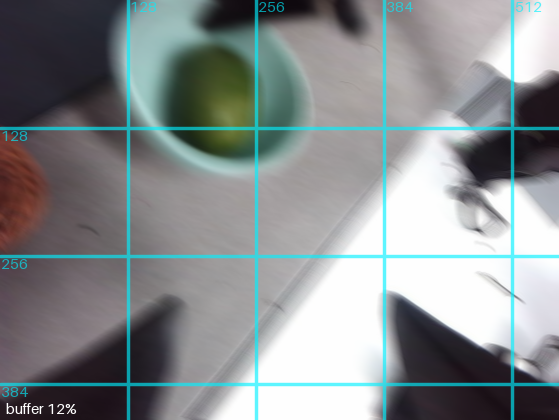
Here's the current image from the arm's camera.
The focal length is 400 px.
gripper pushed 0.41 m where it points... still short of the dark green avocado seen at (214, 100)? No
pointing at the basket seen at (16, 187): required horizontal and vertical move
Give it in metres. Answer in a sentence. The alignment correction needed for the basket seen at (16, 187) in the tool frame is 0.158 m to the left and 0.002 m up.
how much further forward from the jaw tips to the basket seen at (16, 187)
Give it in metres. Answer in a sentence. Measured along the approach axis, the fingertips are short of the basket seen at (16, 187) by 0.117 m.
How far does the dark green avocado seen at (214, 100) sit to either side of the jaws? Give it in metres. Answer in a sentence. The TCP must translate sideways to align with the dark green avocado seen at (214, 100), by 0.050 m to the left.
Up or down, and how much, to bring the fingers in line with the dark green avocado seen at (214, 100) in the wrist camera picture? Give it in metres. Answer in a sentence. In the gripper's frame, the dark green avocado seen at (214, 100) sits relative to its pointing line, up or down, at 0.046 m up.
